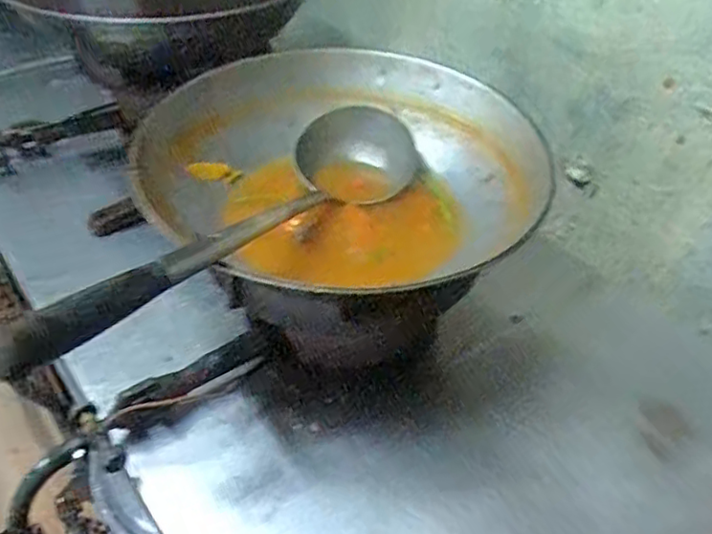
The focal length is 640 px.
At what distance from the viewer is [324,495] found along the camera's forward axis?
61.5 centimetres

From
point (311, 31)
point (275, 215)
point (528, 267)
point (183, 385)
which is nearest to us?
point (275, 215)

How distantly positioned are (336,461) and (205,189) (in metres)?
0.341

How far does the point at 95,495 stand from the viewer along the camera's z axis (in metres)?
1.014

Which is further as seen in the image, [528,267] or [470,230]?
[528,267]

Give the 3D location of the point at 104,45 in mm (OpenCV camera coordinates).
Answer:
(-341, -301, 869)

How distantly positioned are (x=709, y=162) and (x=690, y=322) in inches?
9.76

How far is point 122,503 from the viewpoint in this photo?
97.2 cm

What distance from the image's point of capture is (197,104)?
2.442 ft

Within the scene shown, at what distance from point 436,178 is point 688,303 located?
46.4 cm

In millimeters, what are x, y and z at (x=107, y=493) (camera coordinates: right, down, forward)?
(-382, 348, 983)

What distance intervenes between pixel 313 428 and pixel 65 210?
0.672 meters

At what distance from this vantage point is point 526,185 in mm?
678

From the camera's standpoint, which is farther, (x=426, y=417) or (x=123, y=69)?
(x=123, y=69)

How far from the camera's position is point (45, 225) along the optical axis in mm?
1141

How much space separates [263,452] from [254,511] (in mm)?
63

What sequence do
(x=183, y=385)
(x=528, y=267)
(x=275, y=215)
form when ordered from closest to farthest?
(x=275, y=215), (x=183, y=385), (x=528, y=267)

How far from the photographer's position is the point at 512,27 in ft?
3.519

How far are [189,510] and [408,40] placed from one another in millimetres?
898

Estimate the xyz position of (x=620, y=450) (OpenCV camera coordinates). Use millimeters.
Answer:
(275, 191, 666)

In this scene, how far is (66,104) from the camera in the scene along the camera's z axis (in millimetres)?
1233

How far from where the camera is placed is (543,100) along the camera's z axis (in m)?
1.011
